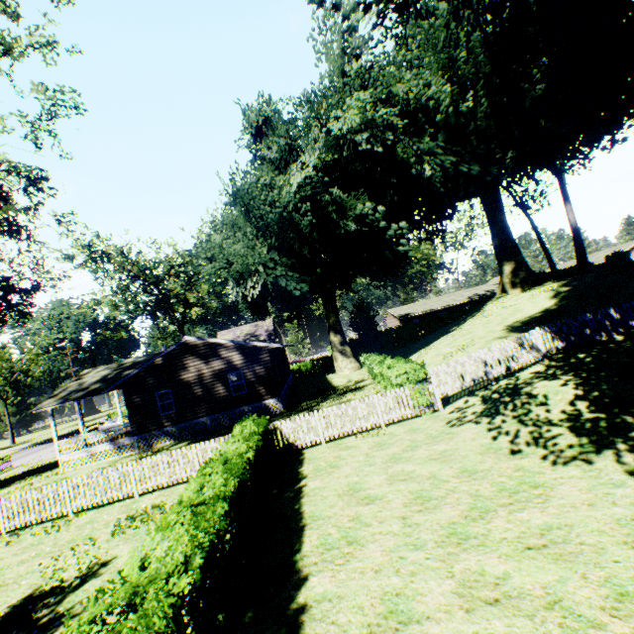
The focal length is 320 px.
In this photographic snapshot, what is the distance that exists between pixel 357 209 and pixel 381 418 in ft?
48.0

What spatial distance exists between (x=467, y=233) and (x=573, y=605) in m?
75.9

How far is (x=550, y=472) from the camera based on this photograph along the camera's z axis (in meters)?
6.99

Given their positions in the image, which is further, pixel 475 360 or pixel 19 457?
pixel 19 457

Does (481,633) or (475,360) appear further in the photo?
(475,360)

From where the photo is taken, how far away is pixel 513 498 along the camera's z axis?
6.41 metres

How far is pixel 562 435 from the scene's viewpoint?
27.8 ft

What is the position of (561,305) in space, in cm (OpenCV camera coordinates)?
(1616, -75, 2098)

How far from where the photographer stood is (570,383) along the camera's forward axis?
1117 cm

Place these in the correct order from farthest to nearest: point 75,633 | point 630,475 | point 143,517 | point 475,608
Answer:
point 143,517
point 630,475
point 475,608
point 75,633

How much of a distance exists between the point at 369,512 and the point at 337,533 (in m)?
0.90

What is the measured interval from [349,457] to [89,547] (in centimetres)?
810

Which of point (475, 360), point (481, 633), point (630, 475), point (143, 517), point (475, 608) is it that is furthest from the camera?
point (475, 360)

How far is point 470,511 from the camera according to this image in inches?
251

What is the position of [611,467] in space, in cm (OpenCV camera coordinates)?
(613, 312, 660)

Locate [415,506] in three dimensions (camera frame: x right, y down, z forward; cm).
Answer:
(218, 420, 702)

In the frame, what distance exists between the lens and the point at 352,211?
2203cm

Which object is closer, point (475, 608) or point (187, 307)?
point (475, 608)

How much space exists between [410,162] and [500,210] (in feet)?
33.6

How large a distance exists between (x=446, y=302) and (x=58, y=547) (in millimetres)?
59372

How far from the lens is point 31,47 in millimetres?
11555

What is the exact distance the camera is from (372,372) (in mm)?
23297

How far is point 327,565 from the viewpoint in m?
5.92
